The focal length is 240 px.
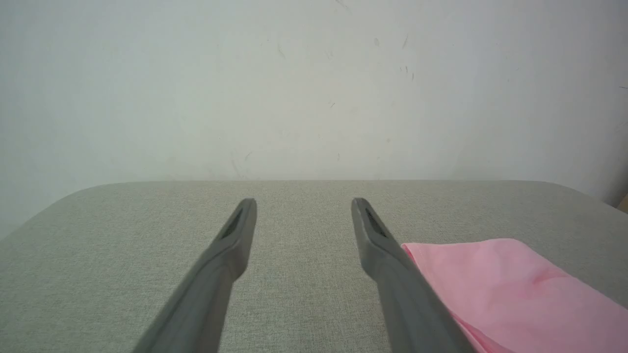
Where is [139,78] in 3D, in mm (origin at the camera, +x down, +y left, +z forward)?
(-190, 357, 489)

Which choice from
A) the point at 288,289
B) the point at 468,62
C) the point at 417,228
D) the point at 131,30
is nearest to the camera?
the point at 288,289

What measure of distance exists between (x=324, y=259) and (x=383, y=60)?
448 mm

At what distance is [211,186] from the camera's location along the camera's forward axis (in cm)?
42.2

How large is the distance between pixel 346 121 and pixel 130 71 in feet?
1.546

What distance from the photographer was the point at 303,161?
61.9 centimetres

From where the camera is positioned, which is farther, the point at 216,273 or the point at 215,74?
the point at 215,74

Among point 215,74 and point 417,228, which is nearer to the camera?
point 417,228

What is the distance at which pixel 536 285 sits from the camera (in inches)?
7.87

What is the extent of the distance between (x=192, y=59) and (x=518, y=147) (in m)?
0.860

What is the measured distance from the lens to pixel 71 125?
52.0 centimetres

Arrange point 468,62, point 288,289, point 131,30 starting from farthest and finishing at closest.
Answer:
point 468,62 > point 131,30 > point 288,289

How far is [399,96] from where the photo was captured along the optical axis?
563 millimetres

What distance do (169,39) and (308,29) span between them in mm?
274

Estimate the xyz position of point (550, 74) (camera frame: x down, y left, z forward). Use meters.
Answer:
(-0.238, -0.593, 0.567)

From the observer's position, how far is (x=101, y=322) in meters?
0.198

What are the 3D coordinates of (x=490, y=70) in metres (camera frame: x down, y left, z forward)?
(-0.234, -0.420, 0.551)

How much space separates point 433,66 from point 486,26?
134 mm

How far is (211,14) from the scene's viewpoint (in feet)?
1.474

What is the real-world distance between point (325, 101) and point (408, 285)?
52.4cm

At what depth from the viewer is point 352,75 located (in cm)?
52.9

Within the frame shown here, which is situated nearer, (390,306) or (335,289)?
(390,306)

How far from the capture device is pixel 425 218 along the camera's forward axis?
1.083ft
